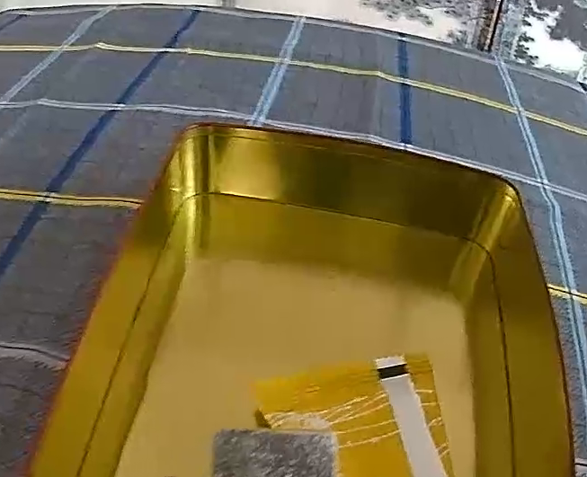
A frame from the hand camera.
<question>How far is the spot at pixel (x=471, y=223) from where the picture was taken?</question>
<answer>Roughly 297mm.</answer>
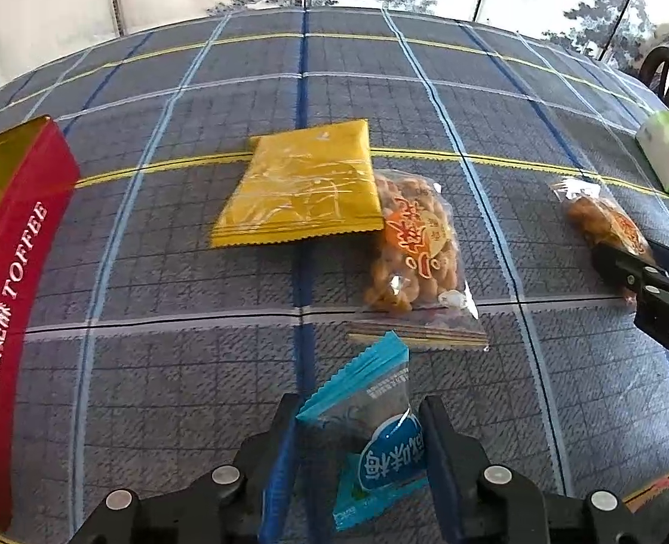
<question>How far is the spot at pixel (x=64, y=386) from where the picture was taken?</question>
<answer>Roughly 128mm.</answer>
